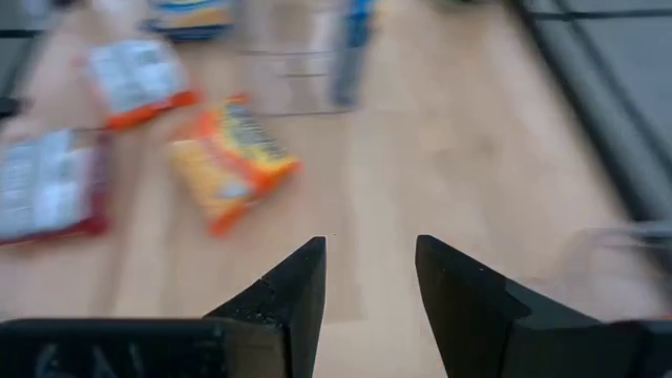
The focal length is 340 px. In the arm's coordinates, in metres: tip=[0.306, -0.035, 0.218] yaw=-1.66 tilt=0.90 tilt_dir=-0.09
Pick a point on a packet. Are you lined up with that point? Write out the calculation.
Packet: pixel (55, 168)
Spot straight below the gripper: (349, 341)
Gap right in the picture: about -0.298 m
Gap up in the picture: about 0.154 m
Picture right, in the arm's axes = (cos(yaw), sin(yaw)) = (cos(-1.66), sin(-1.66)) = (-0.089, -0.996)
Picture up, in the arm's axes = (-sin(yaw), cos(yaw)) = (0.996, -0.089)
Move = gap right * picture right + gap up * picture up = -0.298 * (-0.089, -0.996) + 0.154 * (0.996, -0.089) = (0.180, 0.283) m
New position = tip + move = (0.306, -0.035) + (0.180, 0.283) = (0.486, 0.248) m
Distance to move = sqrt(0.180^2 + 0.283^2) = 0.335 m
Lined up (within 0.02 m)? 0.335 >= 0.02, so no
